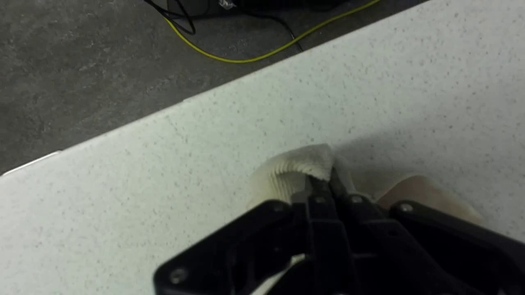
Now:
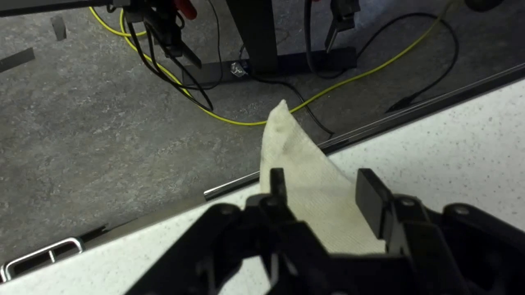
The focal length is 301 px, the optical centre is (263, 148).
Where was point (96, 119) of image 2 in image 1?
[80, 55]
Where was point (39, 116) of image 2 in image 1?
[20, 51]
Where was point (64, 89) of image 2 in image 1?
[43, 22]
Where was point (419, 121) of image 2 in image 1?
[387, 17]
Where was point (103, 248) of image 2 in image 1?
[86, 144]
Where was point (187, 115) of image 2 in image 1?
[174, 52]
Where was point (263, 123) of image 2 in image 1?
[252, 61]
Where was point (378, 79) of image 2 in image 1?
[373, 14]
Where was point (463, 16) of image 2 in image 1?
out of view
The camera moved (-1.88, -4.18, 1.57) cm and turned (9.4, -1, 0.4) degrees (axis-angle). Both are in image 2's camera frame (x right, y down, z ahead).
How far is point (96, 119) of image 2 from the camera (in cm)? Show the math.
In image 1: (80, 55)
Lens distortion: small
With the camera's turn undone = (80, 55) rotated by (-9.4, 1, -0.4) degrees = (93, 109)
Shift in y = 109 - 119 = -10 px
Pixels from centre = 109 - 148 = -39 px
Depth = (focal length * move down - pixels from centre * move ahead) / shift = (301 * (-4.18) - (-39) * 1.57) / (-10) = (-1258.18 - (-61.23)) / (-10) = -1196.95 / (-10) = 119.7 cm
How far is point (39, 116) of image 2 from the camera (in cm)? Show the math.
In image 1: (20, 51)
Lens distortion: small
With the camera's turn undone = (20, 51) rotated by (-9.4, 1, -0.4) degrees = (37, 106)
Shift in y = 106 - 116 = -10 px
Pixels from centre = 106 - 148 = -42 px
Depth = (focal length * move down - pixels from centre * move ahead) / shift = (301 * (-4.18) - (-42) * 1.57) / (-10) = (-1258.18 - (-65.94)) / (-10) = -1192.24 / (-10) = 119.2 cm
